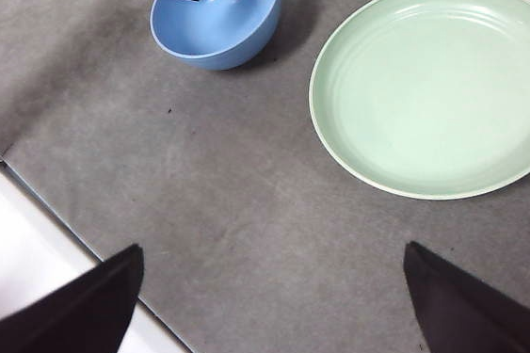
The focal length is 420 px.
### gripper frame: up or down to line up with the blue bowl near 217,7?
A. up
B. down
A. up

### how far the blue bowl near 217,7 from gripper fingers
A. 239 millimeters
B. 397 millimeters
B. 397 millimeters

